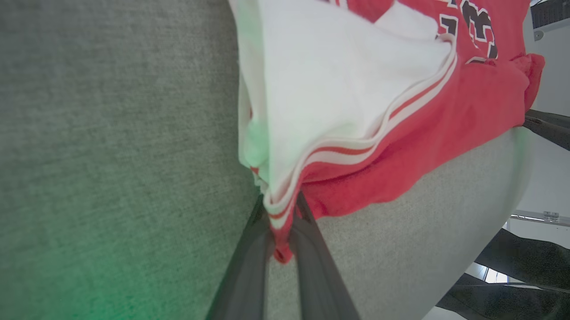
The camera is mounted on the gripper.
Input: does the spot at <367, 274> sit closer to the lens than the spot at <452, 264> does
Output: yes
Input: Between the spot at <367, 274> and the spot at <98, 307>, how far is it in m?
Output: 0.136 m
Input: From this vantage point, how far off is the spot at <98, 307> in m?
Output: 0.071 m
